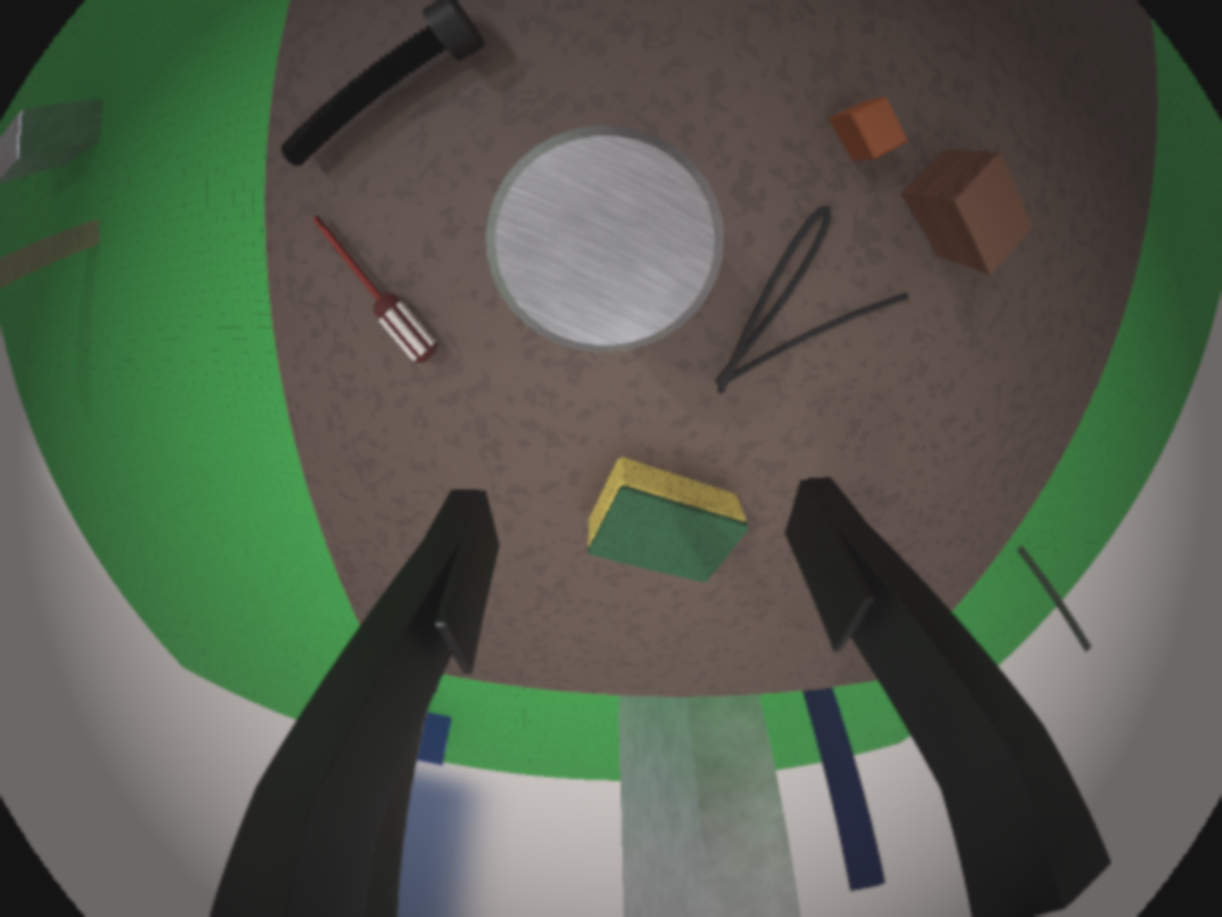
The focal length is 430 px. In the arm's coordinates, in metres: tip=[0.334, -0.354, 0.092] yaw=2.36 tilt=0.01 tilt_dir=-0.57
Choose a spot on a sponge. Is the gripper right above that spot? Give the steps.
Sponge: pixel (665, 522)
Where the gripper would land: (624, 335)
Gap right in the picture ≈ 0.024 m
Gap up in the picture ≈ -0.111 m
Picture right, in the arm's axes = (cos(yaw), sin(yaw)) = (cos(2.36), sin(2.36)) = (-0.710, 0.704)
Picture up, in the arm's axes = (-sin(yaw), cos(yaw)) = (-0.704, -0.710)
Move = gap right × picture right + gap up × picture up = 0.024 × (-0.710, 0.704) + (-0.111) × (-0.704, -0.710) = (0.061, 0.096) m
Target = tip + move = (0.334, -0.354) + (0.061, 0.096) = (0.395, -0.258) m
Length of the move = √(0.061² + 0.096²) = 0.114 m
Lined up (within 0.02 m)? 0.114 ≥ 0.02, so no
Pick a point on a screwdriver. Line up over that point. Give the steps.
Screwdriver: pixel (390, 310)
Where the gripper would land: (624, 335)
Gap right in the picture ≈ -0.132 m
Gap up in the picture ≈ 0.031 m
Picture right, in the arm's axes = (cos(yaw), sin(yaw)) = (cos(2.36), sin(2.36)) = (-0.710, 0.704)
Picture up, in the arm's axes = (-sin(yaw), cos(yaw)) = (-0.704, -0.710)
Move = gap right × picture right + gap up × picture up = -0.132 × (-0.710, 0.704) + 0.031 × (-0.704, -0.710) = (0.072, -0.115) m
Target = tip + move = (0.334, -0.354) + (0.072, -0.115) = (0.406, -0.469) m
Length of the move = √(0.072² + (-0.115)²) = 0.136 m
Lined up already (within 0.02 m)? 0.136 ≥ 0.02, so no
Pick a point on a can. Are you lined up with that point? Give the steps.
Can: pixel (604, 239)
Where the gripper would land: (624, 335)
Gap right in the picture ≈ -0.009 m
Gap up in the picture ≈ 0.066 m
Picture right, in the arm's axes = (cos(yaw), sin(yaw)) = (cos(2.36), sin(2.36)) = (-0.710, 0.704)
Picture up, in the arm's axes = (-sin(yaw), cos(yaw)) = (-0.704, -0.710)
Move = gap right × picture right + gap up × picture up = -0.009 × (-0.710, 0.704) + 0.066 × (-0.704, -0.710) = (-0.040, -0.053) m
Target = tip + move = (0.334, -0.354) + (-0.040, -0.053) = (0.294, -0.407) m
Length of the move = √((-0.040)² + (-0.053)²) = 0.066 m
Lined up (within 0.02 m)? 0.066 ≥ 0.02, so no
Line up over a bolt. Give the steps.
Bolt: pixel (386, 75)
Where the gripper would land: (624, 335)
Gap right in the picture ≈ -0.115 m
Gap up in the picture ≈ 0.164 m
Picture right, in the arm's axes = (cos(yaw), sin(yaw)) = (cos(2.36), sin(2.36)) = (-0.710, 0.704)
Picture up, in the arm's axes = (-sin(yaw), cos(yaw)) = (-0.704, -0.710)
Move = gap right × picture right + gap up × picture up = -0.115 × (-0.710, 0.704) + 0.164 × (-0.704, -0.710) = (-0.034, -0.197) m
Target = tip + move = (0.334, -0.354) + (-0.034, -0.197) = (0.300, -0.551) m
Length of the move = √((-0.034)² + (-0.197)²) = 0.200 m
Lined up already (within 0.02 m)? 0.200 ≥ 0.02, so no
